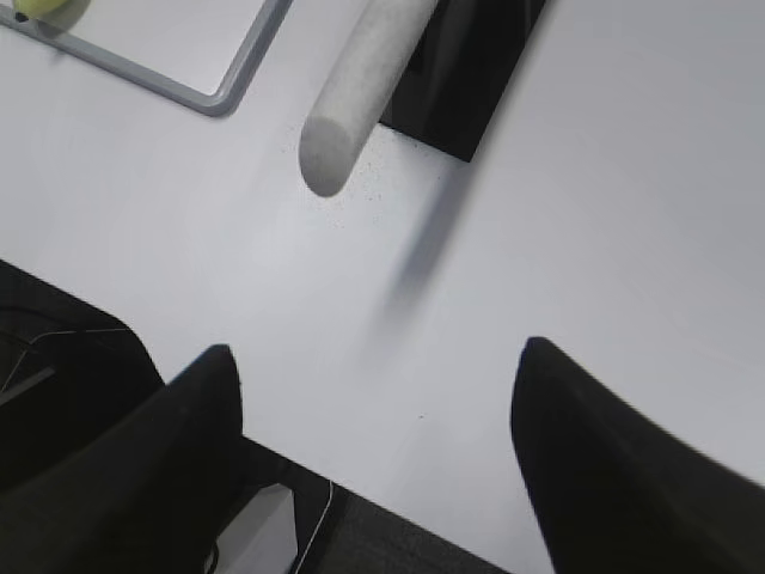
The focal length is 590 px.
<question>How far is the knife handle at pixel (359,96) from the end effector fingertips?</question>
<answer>Roughly 9.8 centimetres.</answer>
